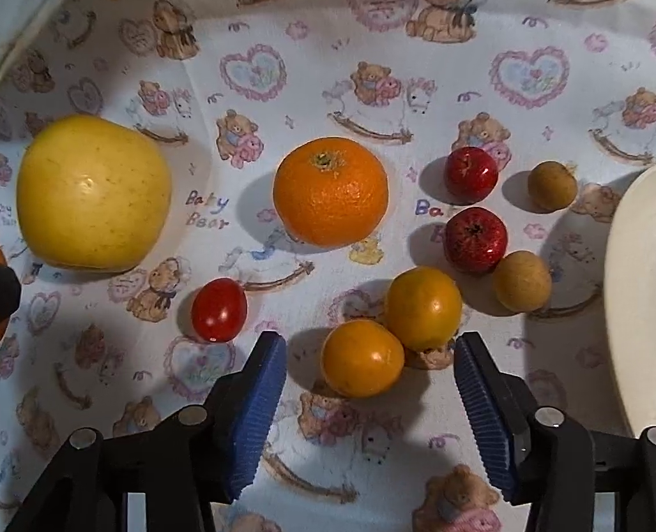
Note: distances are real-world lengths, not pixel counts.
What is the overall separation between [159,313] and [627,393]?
199 millimetres

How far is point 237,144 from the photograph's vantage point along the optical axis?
213 millimetres

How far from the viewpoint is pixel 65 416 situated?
0.520 feet

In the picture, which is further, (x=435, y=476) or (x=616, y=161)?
(x=616, y=161)

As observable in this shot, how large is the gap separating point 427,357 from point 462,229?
0.05 metres

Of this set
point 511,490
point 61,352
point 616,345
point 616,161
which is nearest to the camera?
point 511,490

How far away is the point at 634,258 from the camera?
12.8 centimetres

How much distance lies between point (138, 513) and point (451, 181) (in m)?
0.20

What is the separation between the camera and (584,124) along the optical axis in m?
0.15

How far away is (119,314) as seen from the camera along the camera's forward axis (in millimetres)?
186

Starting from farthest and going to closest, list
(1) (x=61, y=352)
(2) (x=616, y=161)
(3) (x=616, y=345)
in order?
(1) (x=61, y=352) > (2) (x=616, y=161) > (3) (x=616, y=345)

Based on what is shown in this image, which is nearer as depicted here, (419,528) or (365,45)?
(419,528)

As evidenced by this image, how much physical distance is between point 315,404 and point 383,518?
1.98 inches

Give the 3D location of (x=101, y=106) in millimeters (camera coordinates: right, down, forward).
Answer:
(-153, -101, 213)

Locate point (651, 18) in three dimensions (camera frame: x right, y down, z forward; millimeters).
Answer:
(129, -100, 93)

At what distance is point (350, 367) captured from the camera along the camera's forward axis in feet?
0.37

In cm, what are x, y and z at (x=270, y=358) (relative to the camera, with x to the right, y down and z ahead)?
(-1.6, 2.6, 10.8)

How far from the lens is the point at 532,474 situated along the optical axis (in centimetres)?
6.0

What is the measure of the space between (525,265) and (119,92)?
240 mm

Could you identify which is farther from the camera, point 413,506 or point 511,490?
point 413,506

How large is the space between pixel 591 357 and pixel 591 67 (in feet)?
0.41

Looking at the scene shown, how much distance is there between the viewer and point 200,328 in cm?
15.4

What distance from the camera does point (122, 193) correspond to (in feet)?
0.50
